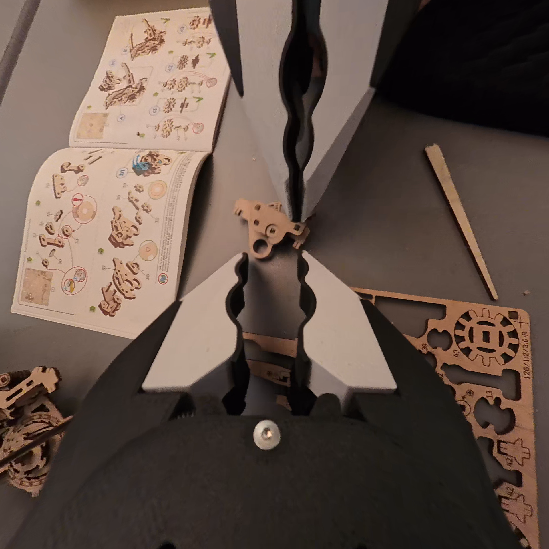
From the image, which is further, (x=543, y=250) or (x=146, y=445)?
(x=543, y=250)

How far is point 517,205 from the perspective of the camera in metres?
0.140

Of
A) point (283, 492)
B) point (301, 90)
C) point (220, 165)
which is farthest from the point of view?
point (220, 165)

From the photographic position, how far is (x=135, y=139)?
198 millimetres

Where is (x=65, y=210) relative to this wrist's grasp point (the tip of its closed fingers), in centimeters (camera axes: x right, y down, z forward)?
(-16.3, -3.6, 2.7)

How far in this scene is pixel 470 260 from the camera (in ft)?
0.454

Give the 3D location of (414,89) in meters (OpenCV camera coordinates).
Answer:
(0.094, -0.124, 0.155)

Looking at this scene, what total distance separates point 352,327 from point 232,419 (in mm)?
49

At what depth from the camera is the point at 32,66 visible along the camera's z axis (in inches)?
9.65

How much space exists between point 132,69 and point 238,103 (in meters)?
0.118

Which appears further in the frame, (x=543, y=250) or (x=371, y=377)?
(x=543, y=250)

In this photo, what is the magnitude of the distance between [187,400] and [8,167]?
0.310m

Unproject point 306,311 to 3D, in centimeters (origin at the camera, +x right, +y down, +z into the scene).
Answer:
(1.5, 1.7, 10.8)

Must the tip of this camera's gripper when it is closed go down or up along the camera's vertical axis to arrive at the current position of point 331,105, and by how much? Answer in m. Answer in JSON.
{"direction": "up", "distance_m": 0.059}

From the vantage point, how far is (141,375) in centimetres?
6.6

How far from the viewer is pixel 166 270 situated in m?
0.162

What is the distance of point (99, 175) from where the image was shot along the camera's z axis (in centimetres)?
18.0

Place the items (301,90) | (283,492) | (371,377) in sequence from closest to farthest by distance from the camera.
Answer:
(283,492) < (371,377) < (301,90)

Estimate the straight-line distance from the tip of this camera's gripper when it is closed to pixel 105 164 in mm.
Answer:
154

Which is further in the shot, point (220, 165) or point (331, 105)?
point (220, 165)

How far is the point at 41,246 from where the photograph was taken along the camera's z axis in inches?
7.19

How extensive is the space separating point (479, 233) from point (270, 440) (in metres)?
0.166

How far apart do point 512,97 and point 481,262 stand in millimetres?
101

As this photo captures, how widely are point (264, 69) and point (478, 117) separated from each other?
0.477ft

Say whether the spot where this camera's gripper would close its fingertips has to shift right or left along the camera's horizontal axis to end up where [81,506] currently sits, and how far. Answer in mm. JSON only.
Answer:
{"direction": "left", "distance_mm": 34}

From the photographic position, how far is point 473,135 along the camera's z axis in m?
0.153

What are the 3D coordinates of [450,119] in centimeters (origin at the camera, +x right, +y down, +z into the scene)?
(12.0, -10.6, 15.8)
